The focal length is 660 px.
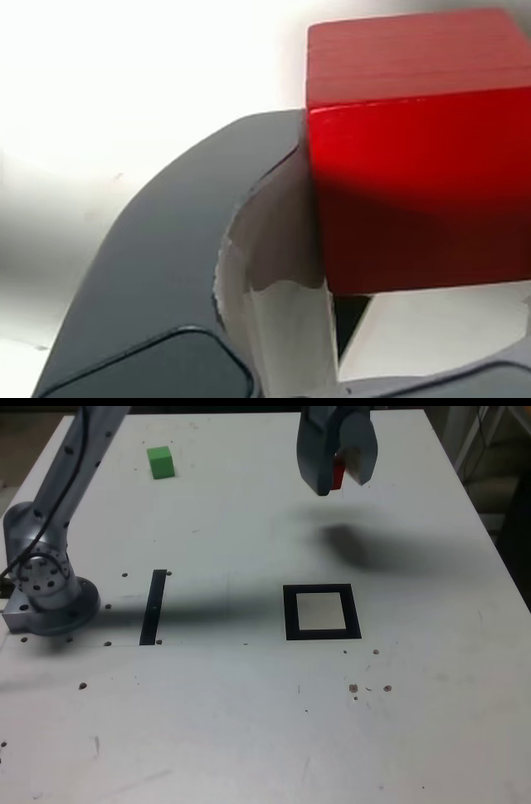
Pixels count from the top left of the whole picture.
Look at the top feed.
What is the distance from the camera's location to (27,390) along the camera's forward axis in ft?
1.287

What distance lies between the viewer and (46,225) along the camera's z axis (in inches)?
11.98

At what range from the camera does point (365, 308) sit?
0.971 ft

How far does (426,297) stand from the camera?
0.285 metres

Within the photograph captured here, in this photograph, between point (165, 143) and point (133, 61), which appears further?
point (165, 143)

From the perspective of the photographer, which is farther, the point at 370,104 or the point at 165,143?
the point at 165,143

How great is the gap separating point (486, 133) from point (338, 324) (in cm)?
21.8

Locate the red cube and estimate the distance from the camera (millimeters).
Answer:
(433, 148), 101 millimeters

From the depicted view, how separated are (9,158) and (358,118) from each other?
0.220 m

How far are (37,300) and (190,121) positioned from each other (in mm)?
145

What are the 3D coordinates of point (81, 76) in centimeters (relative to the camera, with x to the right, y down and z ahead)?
(-6.8, -4.6, 25.1)

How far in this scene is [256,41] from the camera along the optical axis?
226 mm

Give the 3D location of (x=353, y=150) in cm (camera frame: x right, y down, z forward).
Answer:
(1.4, -0.8, 10.2)

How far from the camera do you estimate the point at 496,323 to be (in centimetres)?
28.5

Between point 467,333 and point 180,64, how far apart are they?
173 mm

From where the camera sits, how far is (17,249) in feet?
1.043

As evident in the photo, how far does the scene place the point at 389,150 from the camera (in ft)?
0.333
